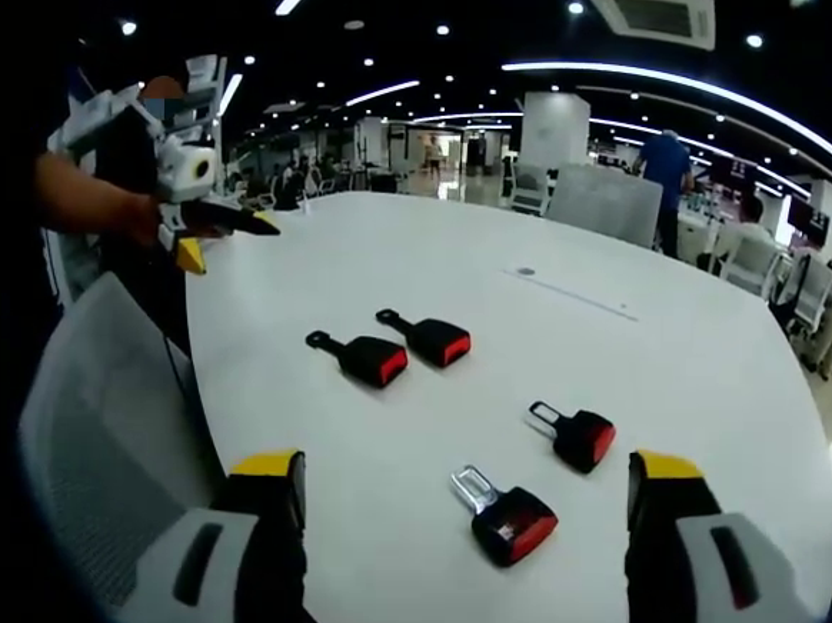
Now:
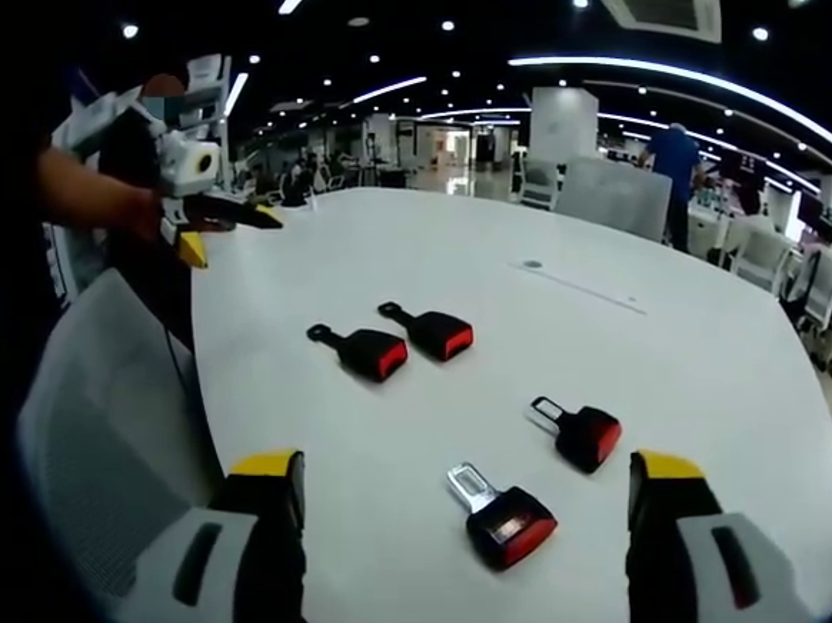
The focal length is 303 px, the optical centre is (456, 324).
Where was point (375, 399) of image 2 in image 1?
[376, 405]
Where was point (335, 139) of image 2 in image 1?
[326, 142]
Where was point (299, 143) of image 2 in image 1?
[291, 145]
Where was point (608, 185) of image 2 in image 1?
[599, 191]
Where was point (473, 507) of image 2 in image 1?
[478, 508]
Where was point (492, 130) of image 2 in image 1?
[483, 134]
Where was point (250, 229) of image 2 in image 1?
[248, 235]
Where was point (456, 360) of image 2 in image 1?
[455, 367]
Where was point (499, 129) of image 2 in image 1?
[490, 133]
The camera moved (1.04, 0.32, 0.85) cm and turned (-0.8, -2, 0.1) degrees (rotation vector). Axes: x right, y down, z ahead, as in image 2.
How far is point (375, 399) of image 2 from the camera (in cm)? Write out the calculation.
In image 1: (376, 405)
Lens distortion: small
With the camera's turn undone = (376, 405) rotated by (0.8, 2, -0.1) degrees = (388, 400)
Shift in x = 388 - 375 = 13 px
Pixels from centre = 388 - 456 = -68 px
Depth = (focal length * move right - pixels from centre * move ahead) / shift = (303 * 1.04 - (-68) * 0.85) / 13 = (315.12 - (-57.8)) / 13 = 372.92 / 13 = 28.7 cm
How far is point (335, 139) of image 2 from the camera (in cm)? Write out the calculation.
In image 1: (326, 142)
Lens distortion: too large to triangulate
Estimated depth ~ 541.1 cm
